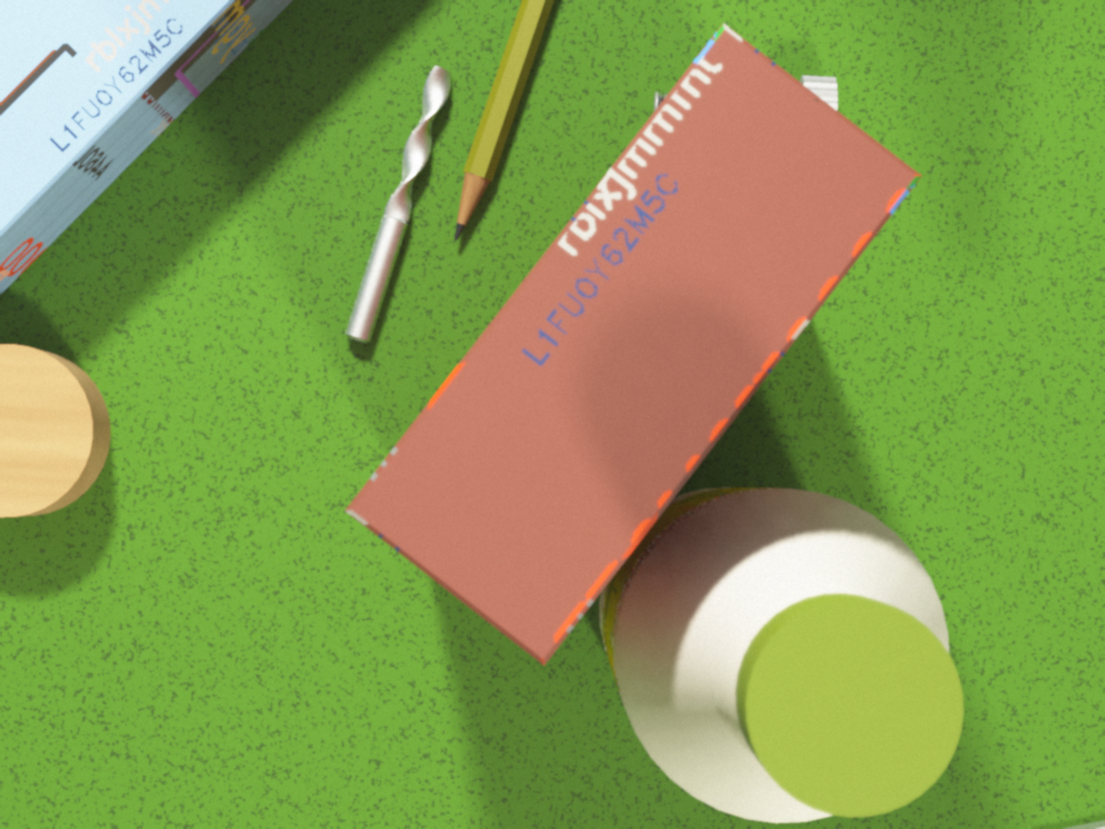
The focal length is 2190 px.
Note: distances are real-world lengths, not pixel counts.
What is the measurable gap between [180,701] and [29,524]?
0.185ft

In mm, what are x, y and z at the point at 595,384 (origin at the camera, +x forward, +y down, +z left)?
(352, -5, -7)

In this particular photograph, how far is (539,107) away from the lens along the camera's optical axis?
536 millimetres

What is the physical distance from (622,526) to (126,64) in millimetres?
205

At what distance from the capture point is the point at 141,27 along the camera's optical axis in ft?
1.629

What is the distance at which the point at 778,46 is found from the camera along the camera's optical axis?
1.762ft

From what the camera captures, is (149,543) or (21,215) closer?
(21,215)

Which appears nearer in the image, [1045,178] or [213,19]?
[213,19]

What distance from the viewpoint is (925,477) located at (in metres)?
0.534

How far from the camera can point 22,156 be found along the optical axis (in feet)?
1.625

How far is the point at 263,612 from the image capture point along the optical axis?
1.747 ft

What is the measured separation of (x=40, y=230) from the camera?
1.701ft

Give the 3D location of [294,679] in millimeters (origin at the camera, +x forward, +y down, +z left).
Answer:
(532, 64, 63)

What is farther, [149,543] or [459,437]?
[149,543]

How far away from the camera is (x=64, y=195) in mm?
511

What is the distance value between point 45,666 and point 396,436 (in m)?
0.102

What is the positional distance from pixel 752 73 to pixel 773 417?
0.623ft
